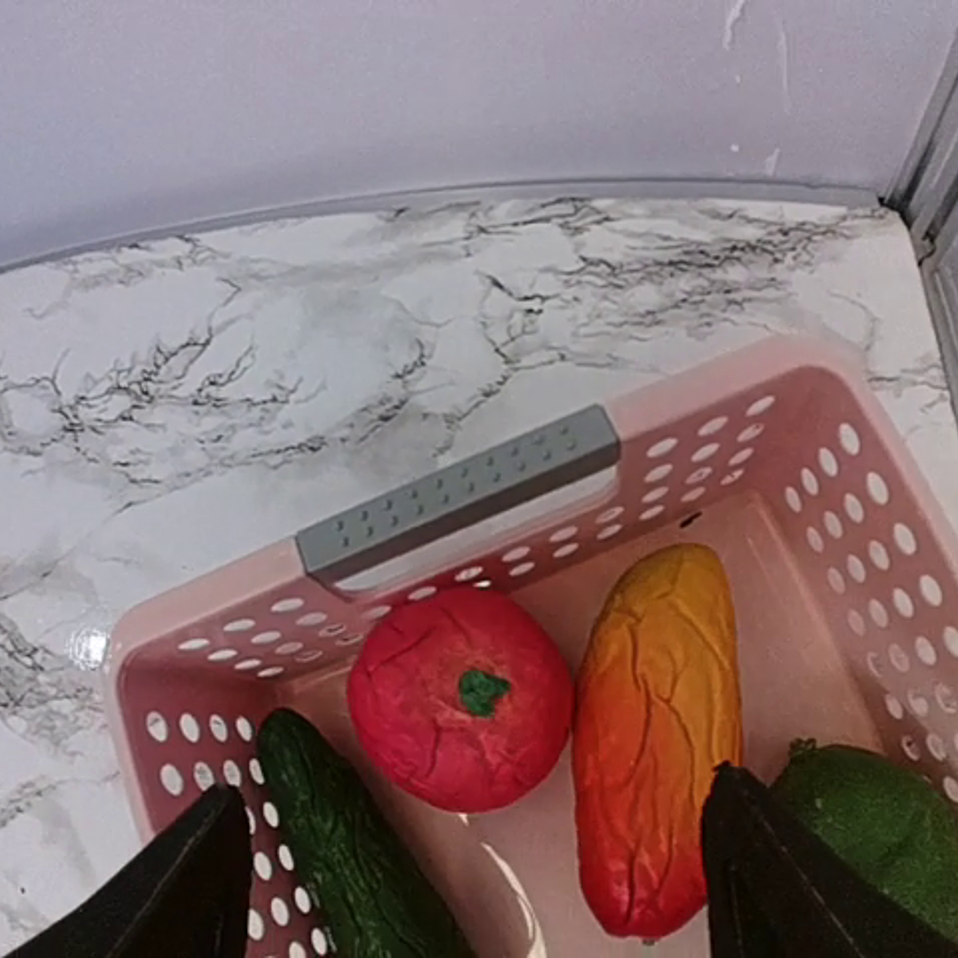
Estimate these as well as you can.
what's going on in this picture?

a dark gripper is over a pink basket with a gray handle, which holds a red tomato-like item, a long orange and red fruit, a cucumber and another green item.

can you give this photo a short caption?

toy-like fruits and vegetables sit in a pink plastic basket on a marble-patterned surface.

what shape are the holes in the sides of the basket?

small ovals

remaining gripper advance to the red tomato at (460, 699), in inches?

2.3

